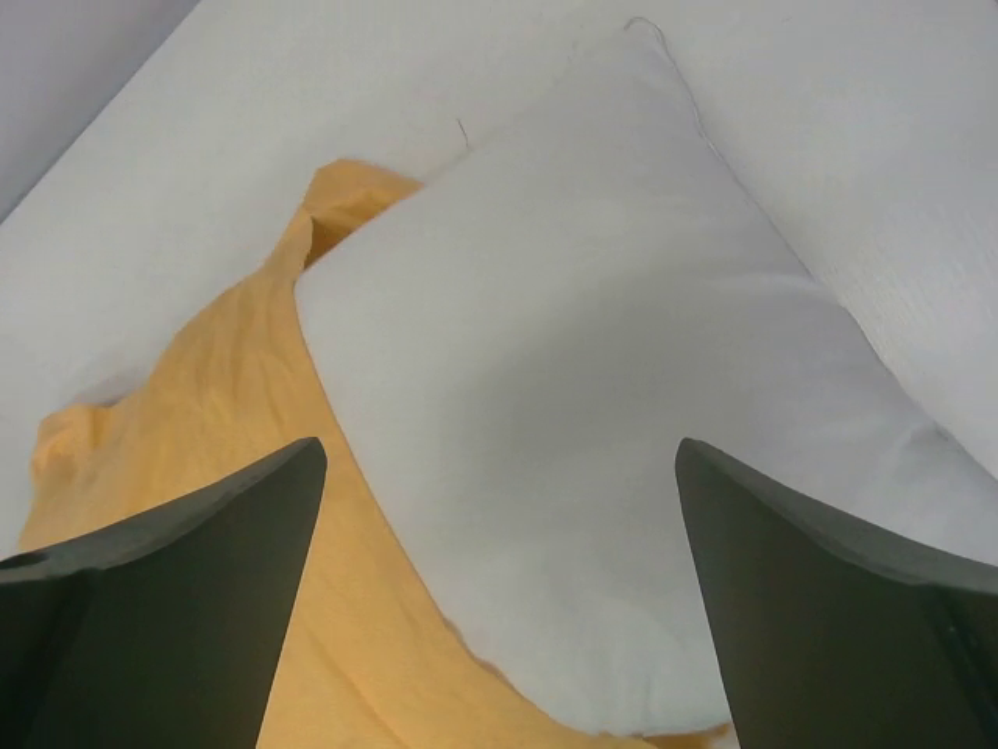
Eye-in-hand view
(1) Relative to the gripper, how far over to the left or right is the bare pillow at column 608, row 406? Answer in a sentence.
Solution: With respect to the gripper tips, the lateral displacement of the bare pillow at column 608, row 406 is 4 cm right.
